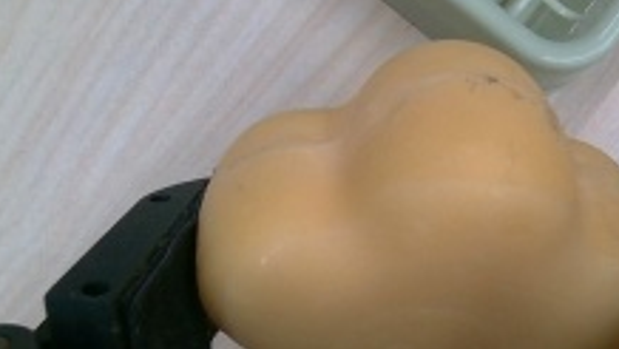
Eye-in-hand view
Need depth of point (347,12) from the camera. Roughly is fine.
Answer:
20 centimetres
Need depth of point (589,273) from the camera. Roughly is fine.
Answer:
7 centimetres
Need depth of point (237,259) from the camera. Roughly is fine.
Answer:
8 centimetres
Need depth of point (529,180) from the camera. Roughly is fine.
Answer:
7 centimetres
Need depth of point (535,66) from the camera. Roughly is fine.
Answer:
16 centimetres
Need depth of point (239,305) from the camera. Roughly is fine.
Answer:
8 centimetres
